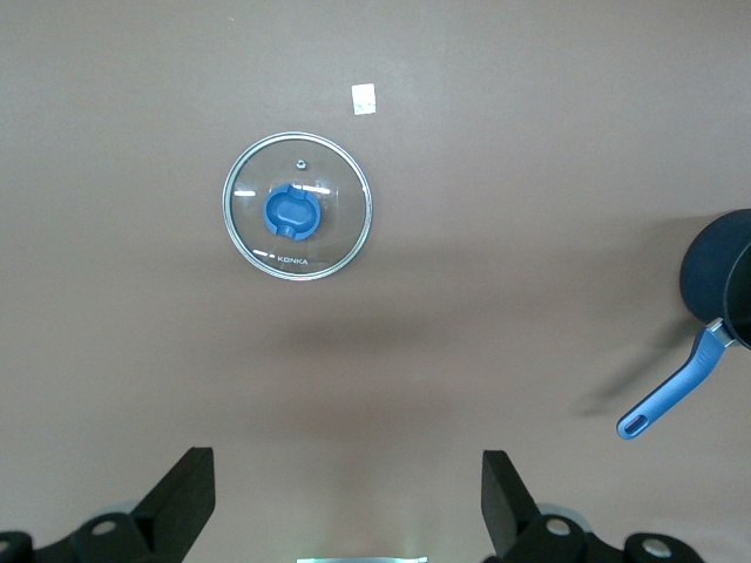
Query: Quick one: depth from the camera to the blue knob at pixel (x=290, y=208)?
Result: Roughly 49.7 centimetres.
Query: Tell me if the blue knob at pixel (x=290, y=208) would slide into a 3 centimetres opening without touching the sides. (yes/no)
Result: No.
